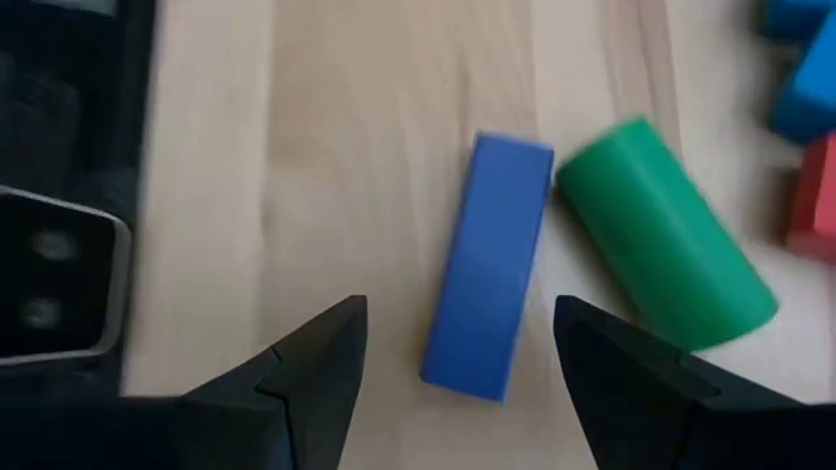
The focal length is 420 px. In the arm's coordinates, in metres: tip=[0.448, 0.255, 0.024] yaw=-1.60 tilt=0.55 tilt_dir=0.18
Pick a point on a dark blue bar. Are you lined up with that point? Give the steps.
Dark blue bar: at (490, 266)
Where the gripper would land: (465, 308)
Offset right in the picture ≈ 0.008 m
Offset up in the picture ≈ 0.011 m
Picture right, in the arm's axes = (cos(yaw), sin(yaw)) = (cos(-1.60), sin(-1.60)) = (-0.029, -1.000)
Picture up, in the arm's axes = (-sin(yaw), cos(yaw)) = (1.000, -0.029)
Move = offset right · picture right + offset up · picture up = 0.008 · (-0.029, -1.000) + 0.011 · (1.000, -0.029) = (0.011, -0.008) m
New position = tip + move = (0.448, 0.255) + (0.011, -0.008) = (0.459, 0.247) m
Distance to move = √(0.011² + (-0.008)²) = 0.014 m
Lined up (within 0.02 m)? 0.014 < 0.02, so yes
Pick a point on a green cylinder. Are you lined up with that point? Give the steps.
Green cylinder: at (666, 235)
Where the gripper would land: (465, 308)
Offset right in the picture ≈ 0.053 m
Offset up in the picture ≈ 0.019 m
Picture right, in the arm's axes = (cos(yaw), sin(yaw)) = (cos(-1.60), sin(-1.60)) = (-0.029, -1.000)
Picture up, in the arm's axes = (-sin(yaw), cos(yaw)) = (1.000, -0.029)
Move = offset right · picture right + offset up · picture up = 0.053 · (-0.029, -1.000) + 0.019 · (1.000, -0.029) = (0.017, -0.054) m
New position = tip + move = (0.448, 0.255) + (0.017, -0.054) = (0.465, 0.201) m
Distance to move = √(0.017² + (-0.054)²) = 0.057 m
Lined up (within 0.02 m)? 0.057 ≥ 0.02, so no
